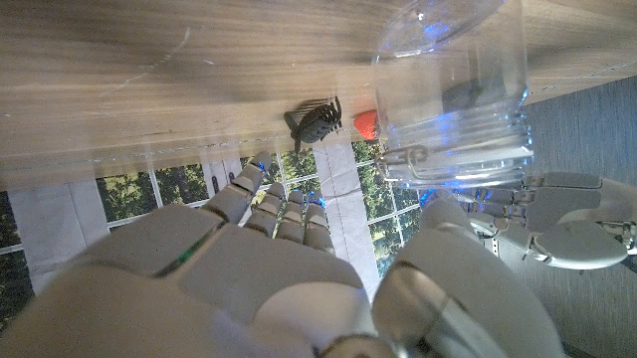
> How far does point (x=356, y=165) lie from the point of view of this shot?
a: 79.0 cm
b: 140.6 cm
a
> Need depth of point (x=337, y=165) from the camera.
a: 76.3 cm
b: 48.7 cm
a
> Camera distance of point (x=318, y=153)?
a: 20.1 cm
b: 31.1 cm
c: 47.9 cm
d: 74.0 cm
d
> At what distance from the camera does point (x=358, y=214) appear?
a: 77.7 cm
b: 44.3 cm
a
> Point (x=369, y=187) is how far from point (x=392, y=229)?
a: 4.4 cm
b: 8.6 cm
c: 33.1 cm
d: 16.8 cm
d
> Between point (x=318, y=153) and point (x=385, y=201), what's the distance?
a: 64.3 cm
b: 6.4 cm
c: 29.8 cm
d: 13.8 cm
c
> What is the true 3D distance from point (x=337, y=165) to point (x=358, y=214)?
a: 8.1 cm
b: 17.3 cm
b
